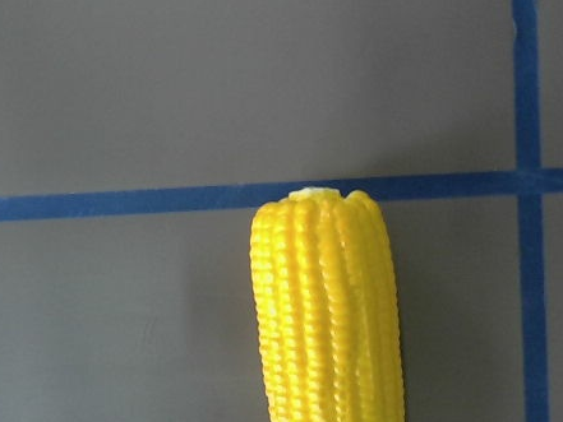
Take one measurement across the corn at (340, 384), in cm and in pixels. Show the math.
Real span ≈ 4.9 cm
Edge pixels: (265, 391), (401, 379)
Span in pixels = √((401 - 265)² + (391 - 379)²) = 137 px
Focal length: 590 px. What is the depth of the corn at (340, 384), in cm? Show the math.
Depth = focal length · real span / span in pixels = 590 · 4.9 / 137 = 21.1 cm
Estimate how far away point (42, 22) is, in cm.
23.4
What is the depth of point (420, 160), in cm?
23.5
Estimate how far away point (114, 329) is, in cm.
24.3
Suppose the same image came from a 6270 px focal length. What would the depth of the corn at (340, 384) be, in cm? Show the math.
Depth = focal length · real span / span in pixels = 6270 · 4.9 / 137 = 224.3 cm
